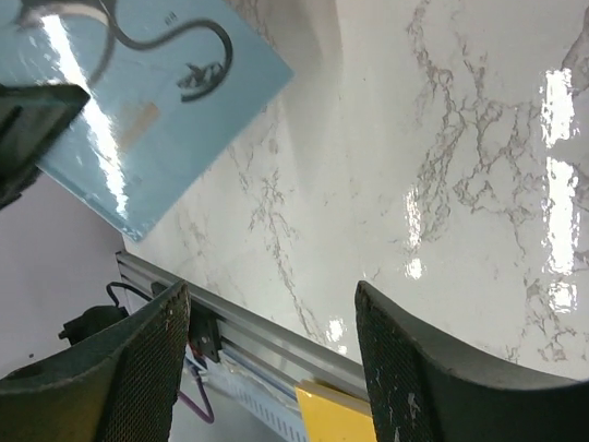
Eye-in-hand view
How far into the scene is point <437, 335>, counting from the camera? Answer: 0.10 meters
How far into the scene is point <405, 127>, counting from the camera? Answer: 0.24 meters
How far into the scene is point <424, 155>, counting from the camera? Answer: 0.23 meters
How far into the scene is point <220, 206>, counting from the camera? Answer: 0.43 meters
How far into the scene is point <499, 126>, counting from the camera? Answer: 0.20 meters
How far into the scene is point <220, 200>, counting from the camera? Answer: 0.43 meters
